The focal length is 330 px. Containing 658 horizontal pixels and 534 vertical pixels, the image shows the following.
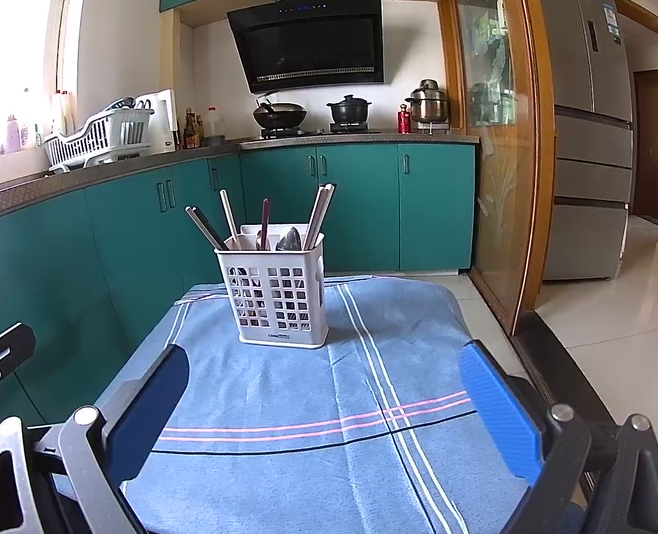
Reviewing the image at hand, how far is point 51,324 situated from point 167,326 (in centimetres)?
32.6

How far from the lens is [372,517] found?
0.222 meters

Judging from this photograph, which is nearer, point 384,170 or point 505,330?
point 505,330

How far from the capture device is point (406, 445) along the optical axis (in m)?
0.296

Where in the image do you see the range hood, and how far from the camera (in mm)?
(310, 42), 1605 mm

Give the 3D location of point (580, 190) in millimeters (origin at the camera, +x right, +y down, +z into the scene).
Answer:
(1363, -397, 1338)

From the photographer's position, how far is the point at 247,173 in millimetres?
1660

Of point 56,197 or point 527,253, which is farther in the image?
point 527,253

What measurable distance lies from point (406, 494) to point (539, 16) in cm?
150.7

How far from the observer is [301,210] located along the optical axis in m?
1.716

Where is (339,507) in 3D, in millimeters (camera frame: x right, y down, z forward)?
(10, 217, 234)

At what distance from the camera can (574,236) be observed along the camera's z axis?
142.2cm

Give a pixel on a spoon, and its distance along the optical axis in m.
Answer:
(290,239), 0.423 m

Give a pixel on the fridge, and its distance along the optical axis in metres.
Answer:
(590, 132), 1.206 metres

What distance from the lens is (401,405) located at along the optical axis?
1.150 feet

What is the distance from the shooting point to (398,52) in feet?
5.806

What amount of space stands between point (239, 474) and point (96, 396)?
0.641m

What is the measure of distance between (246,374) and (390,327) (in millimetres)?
228

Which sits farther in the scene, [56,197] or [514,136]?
[514,136]

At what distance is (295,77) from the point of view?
1803mm
